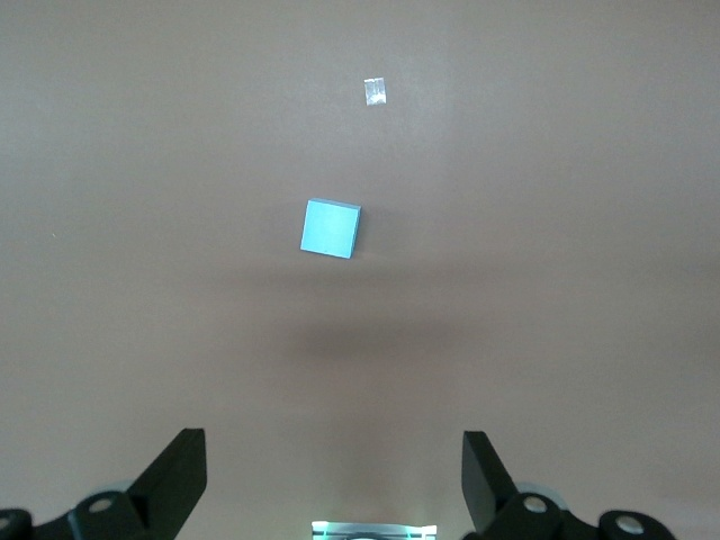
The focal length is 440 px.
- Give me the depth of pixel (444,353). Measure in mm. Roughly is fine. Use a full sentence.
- The camera is separated from pixel (444,353) by 615 mm.
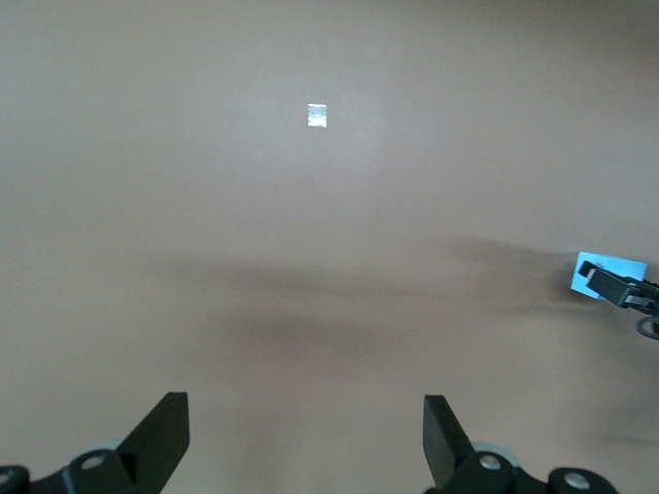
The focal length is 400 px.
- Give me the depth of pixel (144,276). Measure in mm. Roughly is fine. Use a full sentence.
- The camera is separated from pixel (144,276) by 582 mm.
